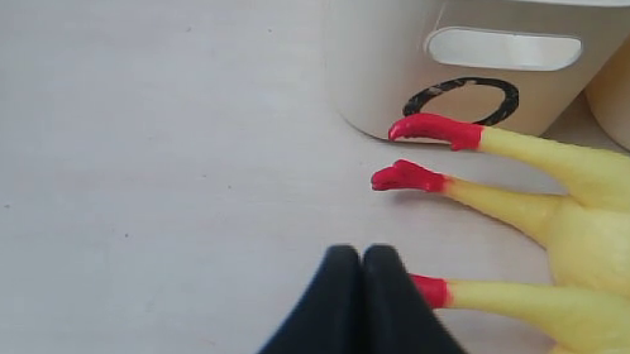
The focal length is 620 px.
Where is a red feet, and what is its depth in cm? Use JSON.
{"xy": [463, 135], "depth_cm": 31.7}
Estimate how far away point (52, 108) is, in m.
0.38
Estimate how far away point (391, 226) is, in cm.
36.6
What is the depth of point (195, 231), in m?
0.34
